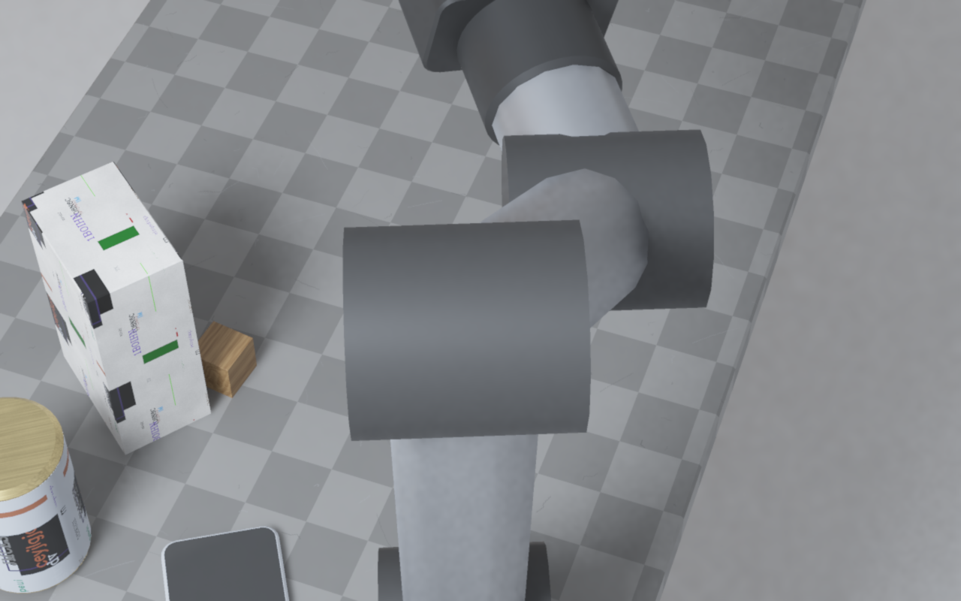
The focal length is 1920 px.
At what distance from the camera does the block near (226, 358) appear? Use cm.
Answer: 125.2 centimeters
the camera and the box near (119, 305) more than 200 centimeters apart?
Answer: Nope
How far is the box near (119, 305) away from the block near (226, 358)? Use cm.
Answer: 13.0 centimeters
From pixel (785, 269), how far is pixel (122, 386)? Use cm.
Answer: 127.0 centimeters
How far off is pixel (437, 558) from pixel (159, 432)? Use cm.
Answer: 39.8 centimeters
